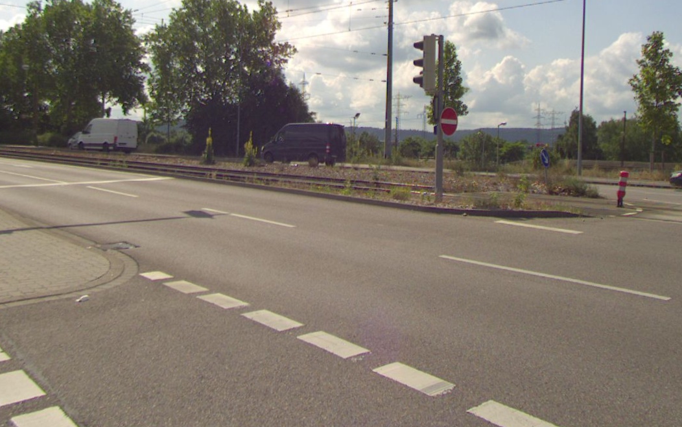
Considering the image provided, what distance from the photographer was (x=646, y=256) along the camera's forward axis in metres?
8.19

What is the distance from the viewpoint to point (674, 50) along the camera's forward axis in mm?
35877

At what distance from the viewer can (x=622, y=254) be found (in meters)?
8.34

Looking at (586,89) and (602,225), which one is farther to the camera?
(586,89)

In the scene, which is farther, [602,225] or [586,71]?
[586,71]

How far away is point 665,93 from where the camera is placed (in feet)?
117

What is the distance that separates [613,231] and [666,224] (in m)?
1.61

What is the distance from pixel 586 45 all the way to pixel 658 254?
32568 mm

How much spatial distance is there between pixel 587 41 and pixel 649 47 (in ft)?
10.4

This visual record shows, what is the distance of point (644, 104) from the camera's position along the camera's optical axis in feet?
121

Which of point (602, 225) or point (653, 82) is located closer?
point (602, 225)

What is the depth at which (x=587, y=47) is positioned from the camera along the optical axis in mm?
37279

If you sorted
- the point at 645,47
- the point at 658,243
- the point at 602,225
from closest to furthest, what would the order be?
1. the point at 658,243
2. the point at 602,225
3. the point at 645,47

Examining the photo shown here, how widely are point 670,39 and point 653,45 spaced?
2.81 ft

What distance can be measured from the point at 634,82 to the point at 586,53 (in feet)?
9.84

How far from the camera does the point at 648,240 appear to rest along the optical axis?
9.45 meters

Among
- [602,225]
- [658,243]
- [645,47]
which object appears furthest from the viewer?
[645,47]

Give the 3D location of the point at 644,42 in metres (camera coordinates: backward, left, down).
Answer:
(-36.23, -18.21, -9.31)

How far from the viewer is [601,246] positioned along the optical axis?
8.84 metres

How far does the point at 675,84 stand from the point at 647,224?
93.6 ft

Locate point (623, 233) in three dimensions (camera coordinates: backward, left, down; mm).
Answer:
(-10068, -4572, 245)

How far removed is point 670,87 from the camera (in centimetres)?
3487

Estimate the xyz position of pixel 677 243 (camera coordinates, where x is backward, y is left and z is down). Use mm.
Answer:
(-9313, -4965, 346)
